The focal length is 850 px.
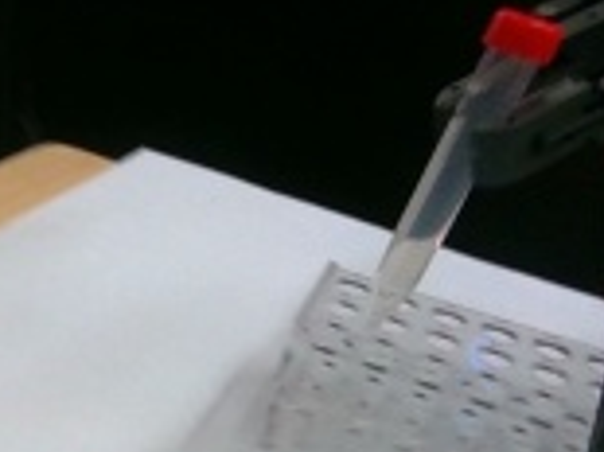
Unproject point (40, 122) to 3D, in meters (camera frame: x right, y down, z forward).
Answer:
(-0.503, -0.204, 1.599)

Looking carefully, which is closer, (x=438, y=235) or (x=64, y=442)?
(x=438, y=235)

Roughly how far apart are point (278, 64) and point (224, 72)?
100 mm

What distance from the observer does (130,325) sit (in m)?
0.496

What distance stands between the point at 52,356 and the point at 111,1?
107.0 cm

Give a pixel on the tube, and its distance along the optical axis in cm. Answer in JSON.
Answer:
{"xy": [438, 208], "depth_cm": 30.8}

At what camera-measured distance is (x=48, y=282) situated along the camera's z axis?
0.520 m

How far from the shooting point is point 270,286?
0.575 m

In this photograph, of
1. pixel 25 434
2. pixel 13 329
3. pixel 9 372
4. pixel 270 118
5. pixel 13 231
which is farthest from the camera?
pixel 270 118

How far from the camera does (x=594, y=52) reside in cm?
34.8

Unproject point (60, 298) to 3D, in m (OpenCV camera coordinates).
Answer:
(-0.148, 0.044, 0.505)

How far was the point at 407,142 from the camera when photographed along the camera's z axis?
3.972 feet

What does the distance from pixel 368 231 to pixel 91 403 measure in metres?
0.318

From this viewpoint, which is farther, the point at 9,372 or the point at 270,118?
the point at 270,118

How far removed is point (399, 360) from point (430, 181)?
4.85 inches

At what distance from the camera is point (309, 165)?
1.297 metres

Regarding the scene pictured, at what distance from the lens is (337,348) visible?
0.402 m

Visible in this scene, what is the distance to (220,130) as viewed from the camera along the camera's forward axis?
1.364m

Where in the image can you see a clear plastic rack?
(446, 403)
